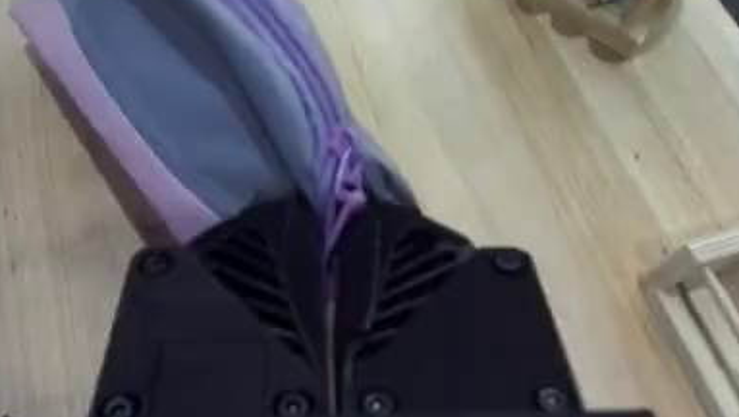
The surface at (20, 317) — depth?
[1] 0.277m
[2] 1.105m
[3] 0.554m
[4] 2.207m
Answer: [1]
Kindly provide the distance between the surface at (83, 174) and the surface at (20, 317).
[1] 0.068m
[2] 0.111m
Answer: [1]
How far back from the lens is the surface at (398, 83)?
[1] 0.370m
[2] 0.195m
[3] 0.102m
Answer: [1]
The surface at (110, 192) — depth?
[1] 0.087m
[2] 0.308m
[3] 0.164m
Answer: [2]
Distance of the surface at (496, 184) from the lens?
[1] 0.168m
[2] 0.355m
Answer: [2]
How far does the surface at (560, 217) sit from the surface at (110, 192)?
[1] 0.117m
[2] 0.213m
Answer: [2]
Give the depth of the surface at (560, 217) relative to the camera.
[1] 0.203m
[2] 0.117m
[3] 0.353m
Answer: [3]
